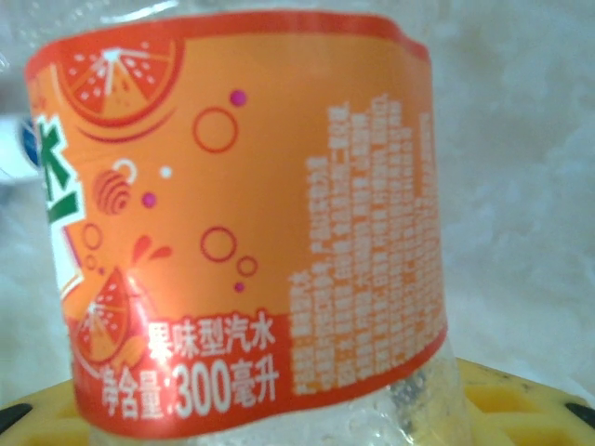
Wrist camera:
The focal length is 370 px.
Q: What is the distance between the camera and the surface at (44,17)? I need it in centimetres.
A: It's roughly 22 cm from the lens.
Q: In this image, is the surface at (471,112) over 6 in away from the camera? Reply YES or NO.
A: YES
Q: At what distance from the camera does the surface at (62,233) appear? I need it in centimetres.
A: That's 6 cm.
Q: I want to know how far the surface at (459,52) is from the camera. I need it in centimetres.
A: The surface at (459,52) sits about 21 cm away.
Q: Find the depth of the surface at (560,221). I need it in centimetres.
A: Its depth is about 20 cm.
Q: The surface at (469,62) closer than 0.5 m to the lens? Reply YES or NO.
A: YES
